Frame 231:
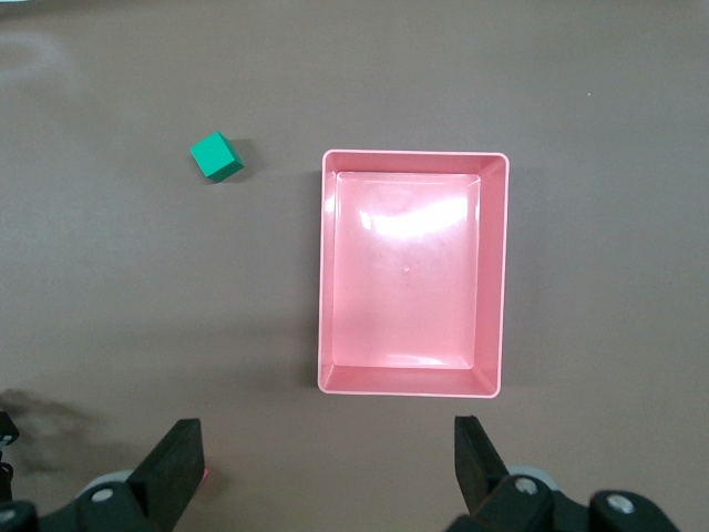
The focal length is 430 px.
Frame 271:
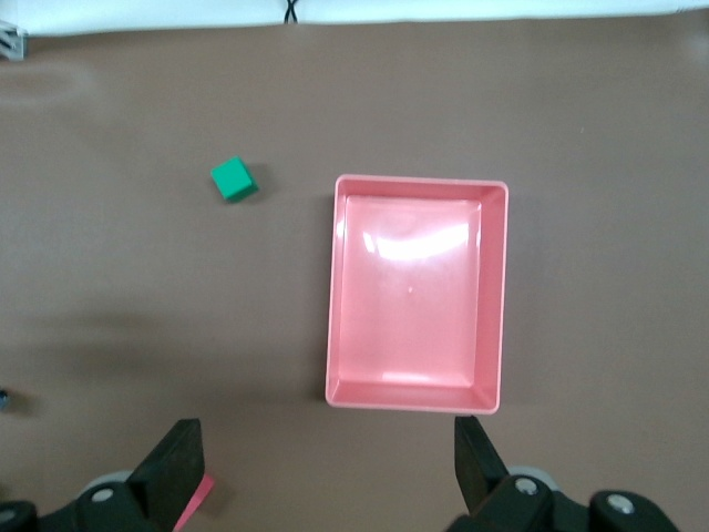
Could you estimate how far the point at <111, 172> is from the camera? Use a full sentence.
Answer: The camera's distance to the point at <111, 172> comes out to 70.8 centimetres.
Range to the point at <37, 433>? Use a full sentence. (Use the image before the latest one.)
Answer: The point at <37, 433> has a depth from the camera of 68.5 centimetres.
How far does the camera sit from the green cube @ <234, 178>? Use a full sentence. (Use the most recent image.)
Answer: Along the camera's viewing axis, the green cube @ <234, 178> is 65.3 centimetres out.
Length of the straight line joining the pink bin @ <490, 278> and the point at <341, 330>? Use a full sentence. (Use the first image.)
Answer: The Euclidean distance from the pink bin @ <490, 278> to the point at <341, 330> measures 23.5 centimetres.
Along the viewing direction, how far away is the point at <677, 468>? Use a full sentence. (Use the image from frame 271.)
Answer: The point at <677, 468> appears at a camera distance of 68.0 centimetres.
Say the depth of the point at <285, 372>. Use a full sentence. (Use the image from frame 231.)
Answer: From the lens, the point at <285, 372> is about 67.0 centimetres away.
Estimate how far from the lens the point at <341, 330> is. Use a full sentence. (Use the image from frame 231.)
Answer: The distance from the camera to the point at <341, 330> is 66.7 centimetres.
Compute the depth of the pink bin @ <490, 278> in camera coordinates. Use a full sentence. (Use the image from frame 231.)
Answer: By my estimate, the pink bin @ <490, 278> is 60.4 centimetres from the camera.
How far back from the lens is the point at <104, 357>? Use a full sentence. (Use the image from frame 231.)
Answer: Relative to the camera, the point at <104, 357> sits at a depth of 67.7 centimetres.
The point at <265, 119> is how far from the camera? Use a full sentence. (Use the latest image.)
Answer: Relative to the camera, the point at <265, 119> sits at a depth of 70.4 centimetres.
